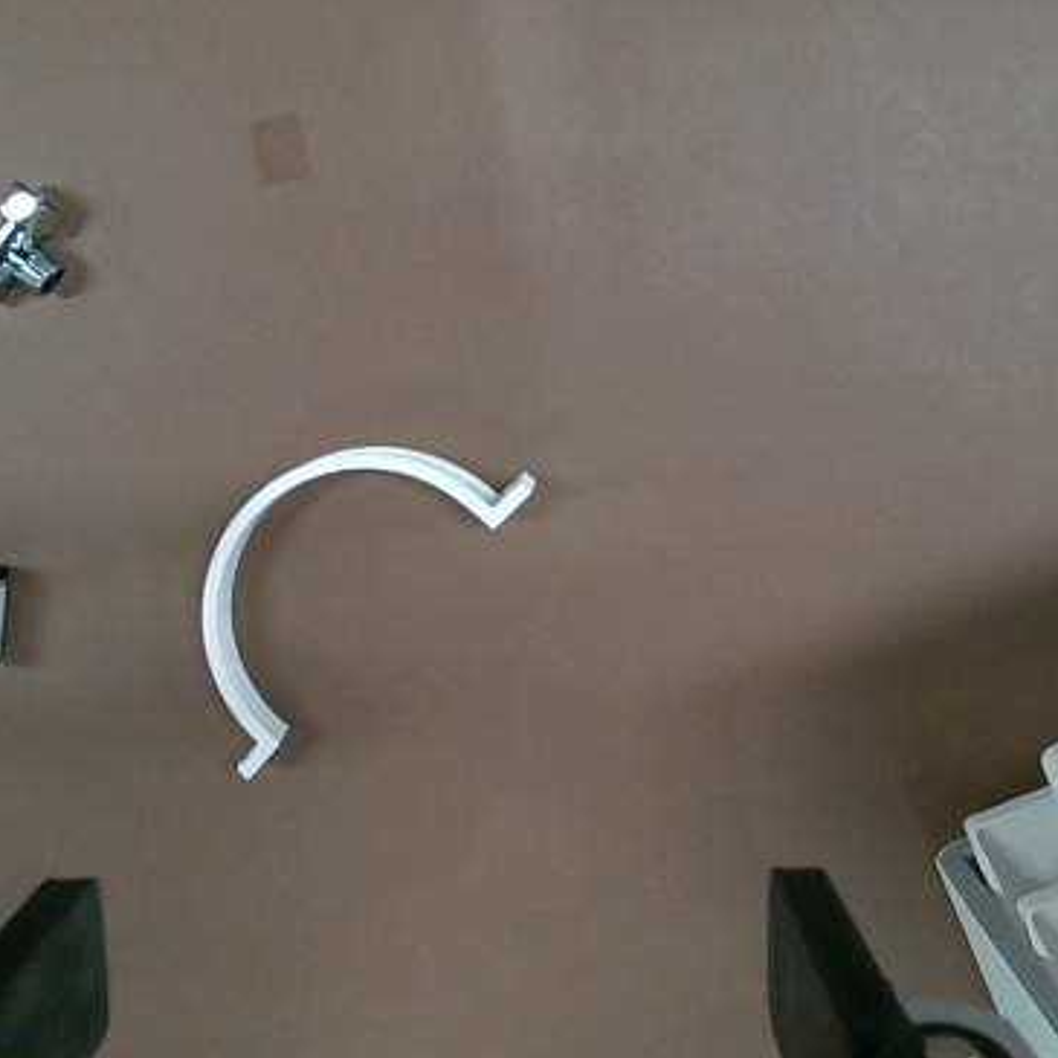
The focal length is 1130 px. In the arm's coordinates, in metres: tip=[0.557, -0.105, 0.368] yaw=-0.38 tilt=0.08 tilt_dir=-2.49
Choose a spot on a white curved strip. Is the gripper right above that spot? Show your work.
White curved strip: at (221, 589)
Going straight down, the gripper lands at: (522, 485)
Error right in the picture ≈ -0.144 m
Error up in the picture ≈ -0.048 m
Picture right, in the arm's axes = (cos(yaw), sin(yaw)) = (cos(-0.38), sin(-0.38)) = (0.929, -0.371)
Picture up, in the arm's axes = (-sin(yaw), cos(yaw)) = (0.371, 0.929)
Move = error right × picture right + error up × picture up = -0.144 × (0.929, -0.371) + (-0.048) × (0.371, 0.929) = (-0.152, 0.009) m
Target = tip + move = (0.557, -0.105) + (-0.152, 0.009) = (0.405, -0.096) m
Length of the move = √((-0.152)² + 0.009²) = 0.152 m
Lined up (within 0.02 m)? 0.152 ≥ 0.02, so no
